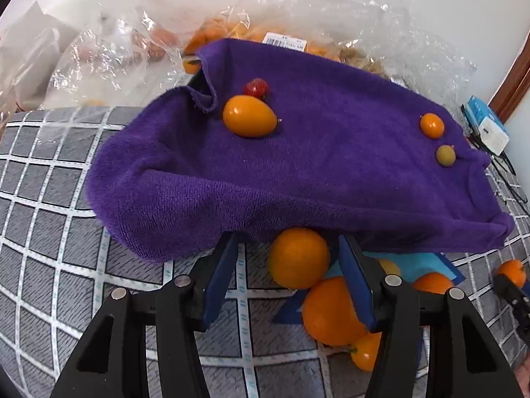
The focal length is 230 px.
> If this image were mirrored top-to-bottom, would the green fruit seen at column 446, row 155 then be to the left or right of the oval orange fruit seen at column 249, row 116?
Right.
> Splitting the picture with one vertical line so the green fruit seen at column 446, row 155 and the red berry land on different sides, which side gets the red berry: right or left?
Left.
